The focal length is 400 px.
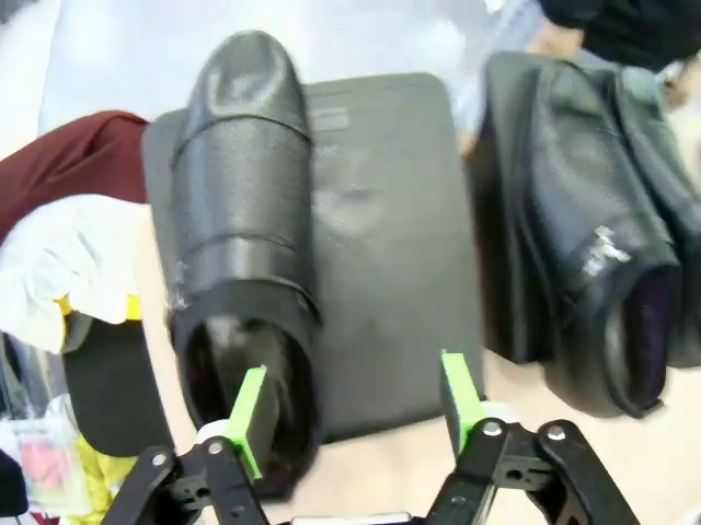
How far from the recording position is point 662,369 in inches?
8.16

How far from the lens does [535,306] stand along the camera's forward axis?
27.7 centimetres

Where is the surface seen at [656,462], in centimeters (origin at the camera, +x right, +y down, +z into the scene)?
(38.6, 24.5, 35.3)

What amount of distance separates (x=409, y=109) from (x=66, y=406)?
1.313 metres

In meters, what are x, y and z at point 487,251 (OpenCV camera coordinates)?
(0.116, -0.016, 0.327)

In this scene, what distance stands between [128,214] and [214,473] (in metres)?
0.579

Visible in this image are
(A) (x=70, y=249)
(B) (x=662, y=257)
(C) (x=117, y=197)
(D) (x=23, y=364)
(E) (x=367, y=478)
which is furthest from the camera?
(D) (x=23, y=364)

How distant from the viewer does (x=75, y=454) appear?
942 millimetres

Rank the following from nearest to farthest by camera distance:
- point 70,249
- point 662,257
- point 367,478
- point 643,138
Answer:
point 662,257, point 643,138, point 367,478, point 70,249

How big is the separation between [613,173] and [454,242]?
0.126 metres

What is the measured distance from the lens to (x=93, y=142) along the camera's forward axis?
1.527ft

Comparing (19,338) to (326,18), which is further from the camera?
(326,18)

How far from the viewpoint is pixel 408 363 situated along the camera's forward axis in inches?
10.66

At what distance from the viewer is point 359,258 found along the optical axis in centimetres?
26.1

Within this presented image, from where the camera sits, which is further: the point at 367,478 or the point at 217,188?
the point at 367,478

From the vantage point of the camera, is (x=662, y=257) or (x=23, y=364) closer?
(x=662, y=257)

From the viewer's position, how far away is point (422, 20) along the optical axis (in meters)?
1.386

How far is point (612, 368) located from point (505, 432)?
6.23 inches

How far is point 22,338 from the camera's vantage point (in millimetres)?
623

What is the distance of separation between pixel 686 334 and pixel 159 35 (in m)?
1.839

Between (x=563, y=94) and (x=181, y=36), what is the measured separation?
159.6 cm

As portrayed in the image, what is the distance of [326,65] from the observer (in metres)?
1.320

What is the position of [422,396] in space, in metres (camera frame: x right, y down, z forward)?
(0.050, 0.092, 0.274)
